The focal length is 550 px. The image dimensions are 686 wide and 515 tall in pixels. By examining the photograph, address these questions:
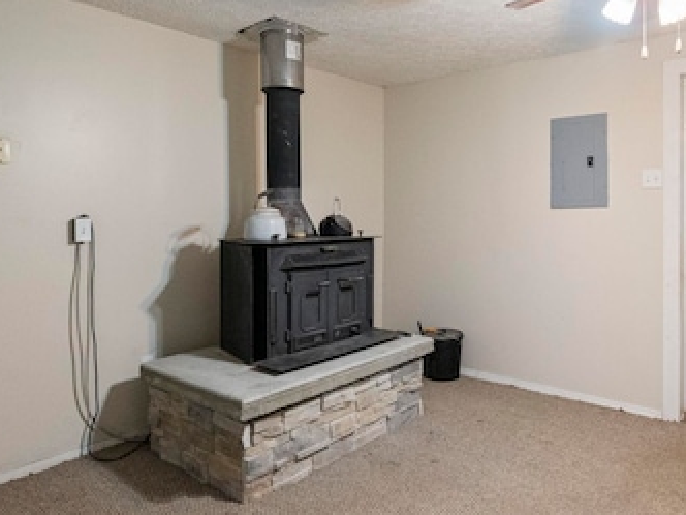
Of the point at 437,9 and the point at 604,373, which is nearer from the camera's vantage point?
the point at 437,9

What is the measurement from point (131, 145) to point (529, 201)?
8.13ft

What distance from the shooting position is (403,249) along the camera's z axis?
172 inches

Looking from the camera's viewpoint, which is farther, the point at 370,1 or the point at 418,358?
the point at 418,358

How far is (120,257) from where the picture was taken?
301 centimetres

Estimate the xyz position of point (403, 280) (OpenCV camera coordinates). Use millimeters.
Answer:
(517, 166, 4394)

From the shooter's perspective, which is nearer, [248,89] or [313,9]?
[313,9]

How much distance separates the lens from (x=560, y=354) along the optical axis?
3.52m

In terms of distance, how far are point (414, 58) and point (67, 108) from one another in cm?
204

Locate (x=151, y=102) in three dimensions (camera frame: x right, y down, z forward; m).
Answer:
(-1.02, -0.86, 3.04)

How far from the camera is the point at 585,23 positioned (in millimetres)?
2724

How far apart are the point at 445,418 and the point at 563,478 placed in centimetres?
85

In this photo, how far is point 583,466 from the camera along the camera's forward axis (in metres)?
2.57

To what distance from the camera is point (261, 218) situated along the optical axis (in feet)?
9.47

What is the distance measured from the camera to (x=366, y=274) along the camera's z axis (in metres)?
3.21

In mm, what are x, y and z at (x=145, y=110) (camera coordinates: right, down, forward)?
(-1046, -808, 3019)

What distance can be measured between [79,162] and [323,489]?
1.94m

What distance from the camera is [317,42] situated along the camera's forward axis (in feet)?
10.6

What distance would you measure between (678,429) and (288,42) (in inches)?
119

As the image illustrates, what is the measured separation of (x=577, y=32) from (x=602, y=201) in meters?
1.04

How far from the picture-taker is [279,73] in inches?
117
